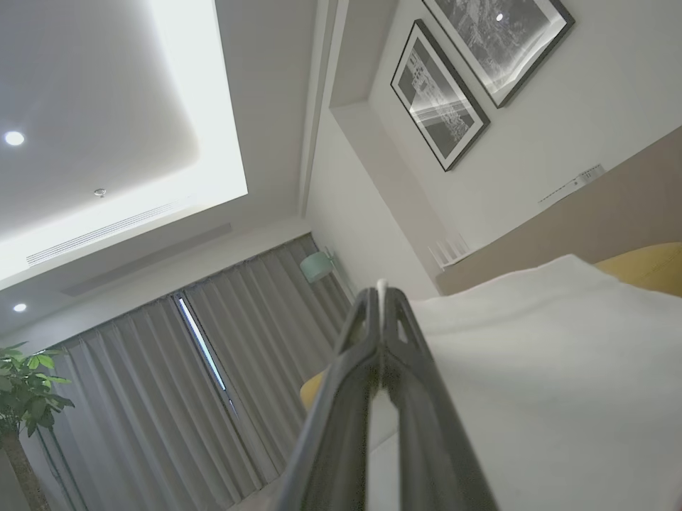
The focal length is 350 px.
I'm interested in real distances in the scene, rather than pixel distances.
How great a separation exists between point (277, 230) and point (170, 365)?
1677 millimetres

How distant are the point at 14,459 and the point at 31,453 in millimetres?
643

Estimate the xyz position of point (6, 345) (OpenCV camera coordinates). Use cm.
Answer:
(-295.2, 79.5, 319.7)

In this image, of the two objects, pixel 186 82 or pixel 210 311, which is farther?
pixel 210 311

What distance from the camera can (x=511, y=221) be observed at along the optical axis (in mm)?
1588

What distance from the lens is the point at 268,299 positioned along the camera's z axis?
3.69 metres

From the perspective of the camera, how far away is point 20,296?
288.6cm

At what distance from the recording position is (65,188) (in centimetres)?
237.2

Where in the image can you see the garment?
[563,370]

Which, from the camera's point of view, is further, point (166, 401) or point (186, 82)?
point (166, 401)

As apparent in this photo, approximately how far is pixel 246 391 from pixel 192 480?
86.3 centimetres

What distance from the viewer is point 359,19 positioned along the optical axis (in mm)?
1701

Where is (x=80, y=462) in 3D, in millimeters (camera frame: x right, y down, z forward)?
(-2222, 1770, 3008)

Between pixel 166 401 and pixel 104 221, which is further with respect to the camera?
pixel 166 401

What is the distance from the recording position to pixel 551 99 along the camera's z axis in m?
1.19

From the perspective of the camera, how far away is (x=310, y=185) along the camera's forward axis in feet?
10.64

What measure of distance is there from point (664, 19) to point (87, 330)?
424.6cm

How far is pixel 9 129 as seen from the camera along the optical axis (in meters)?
1.84
